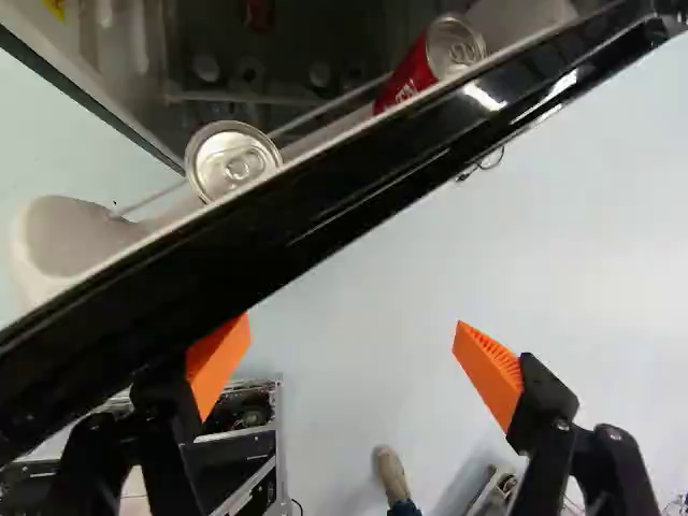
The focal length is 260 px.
camera range to the surface at (431, 328)	108.9 centimetres
distant one of the surface at (259, 479), the surface at (375, 482)	The surface at (375, 482)
the surface at (613, 454) camera range	9.0 centimetres
the surface at (295, 399) depth (from camera)	94.2 centimetres
3D distance between the surface at (259, 479) and the surface at (375, 482)	84.1 centimetres
lens-to-surface at (390, 301) distance	102.1 centimetres
